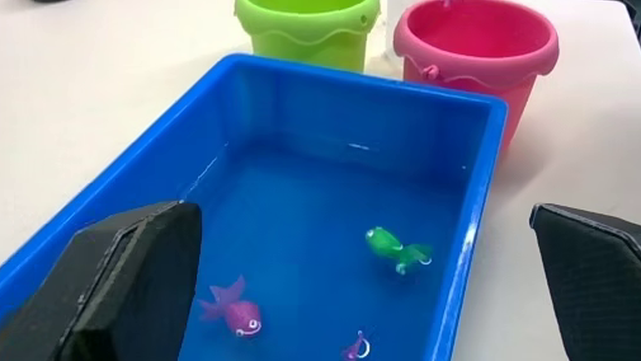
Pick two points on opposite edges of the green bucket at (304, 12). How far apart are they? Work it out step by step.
Real size ≈ 10.7 cm
Edge pixels: (235, 1), (372, 24)
Size in pixels = √((372 - 235)² + (24 - 1)²) = 139 px
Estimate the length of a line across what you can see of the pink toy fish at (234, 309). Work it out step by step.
Real size ≈ 2.9 cm
Edge pixels: (205, 320), (253, 303)
Size in pixels = √((253 - 205)² + (320 - 303)²) = 51 px
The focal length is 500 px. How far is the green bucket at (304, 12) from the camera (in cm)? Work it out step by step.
Depth = focal length · real size / size in pixels = 500 · 10.7 / 139 = 38.5 cm
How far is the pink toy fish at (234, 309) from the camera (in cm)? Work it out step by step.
Depth = focal length · real size / size in pixels = 500 · 2.9 / 51 = 28.4 cm
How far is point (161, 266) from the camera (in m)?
0.07
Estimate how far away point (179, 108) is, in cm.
30.0
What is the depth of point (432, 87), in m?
0.32
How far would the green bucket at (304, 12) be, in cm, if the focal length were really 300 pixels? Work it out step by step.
Depth = focal length · real size / size in pixels = 300 · 10.7 / 139 = 23.1 cm
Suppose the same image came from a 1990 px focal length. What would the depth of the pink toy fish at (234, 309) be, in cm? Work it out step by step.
Depth = focal length · real size / size in pixels = 1990 · 2.9 / 51 = 113.2 cm
